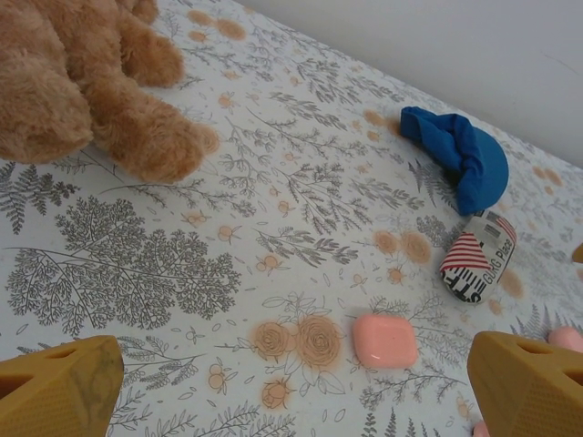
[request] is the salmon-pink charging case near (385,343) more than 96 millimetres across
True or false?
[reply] false
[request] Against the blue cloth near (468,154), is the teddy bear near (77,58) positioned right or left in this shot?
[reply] left
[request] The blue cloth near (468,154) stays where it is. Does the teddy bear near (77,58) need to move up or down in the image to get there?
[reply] down
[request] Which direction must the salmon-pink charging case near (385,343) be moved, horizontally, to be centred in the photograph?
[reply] left
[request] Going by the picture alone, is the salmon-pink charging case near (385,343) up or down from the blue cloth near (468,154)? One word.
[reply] down
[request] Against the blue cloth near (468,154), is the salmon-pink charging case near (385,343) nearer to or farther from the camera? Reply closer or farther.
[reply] closer
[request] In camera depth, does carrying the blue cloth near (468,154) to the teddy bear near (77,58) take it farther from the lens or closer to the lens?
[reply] closer
